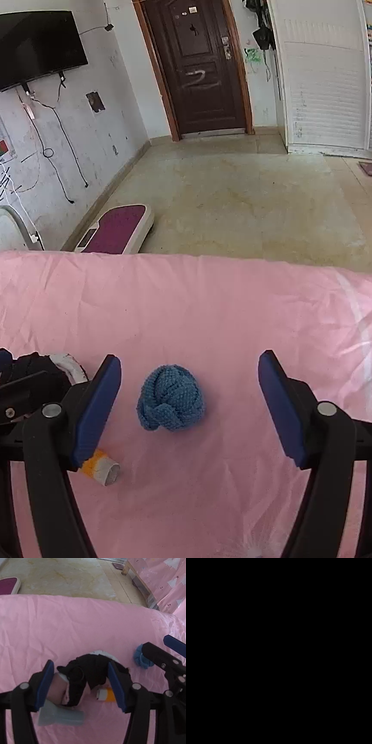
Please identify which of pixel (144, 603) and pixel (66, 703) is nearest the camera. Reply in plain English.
Of pixel (144, 603) and pixel (66, 703), the shallower in depth is pixel (66, 703).
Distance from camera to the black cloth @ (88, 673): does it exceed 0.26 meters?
Nope.
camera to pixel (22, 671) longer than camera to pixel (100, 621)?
Nope.
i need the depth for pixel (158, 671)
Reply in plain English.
The z-distance from the camera to pixel (158, 671) is 0.171 meters.
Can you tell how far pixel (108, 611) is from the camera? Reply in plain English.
The distance between the lens and pixel (108, 611) is 0.195 meters.
